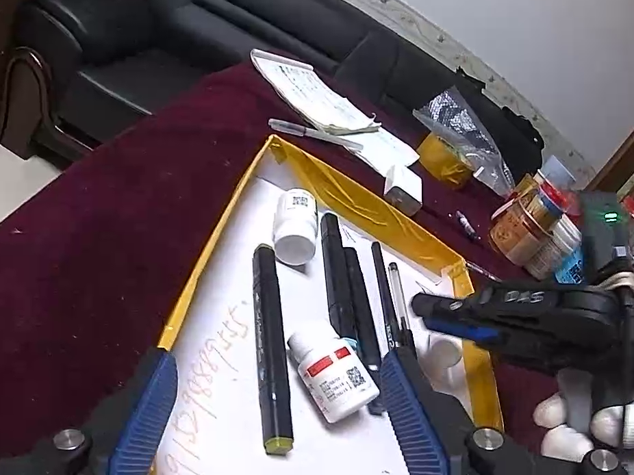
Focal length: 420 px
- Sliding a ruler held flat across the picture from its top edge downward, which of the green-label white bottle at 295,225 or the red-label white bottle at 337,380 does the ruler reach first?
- The green-label white bottle.
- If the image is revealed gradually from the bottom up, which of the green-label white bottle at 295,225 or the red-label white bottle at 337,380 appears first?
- The red-label white bottle.
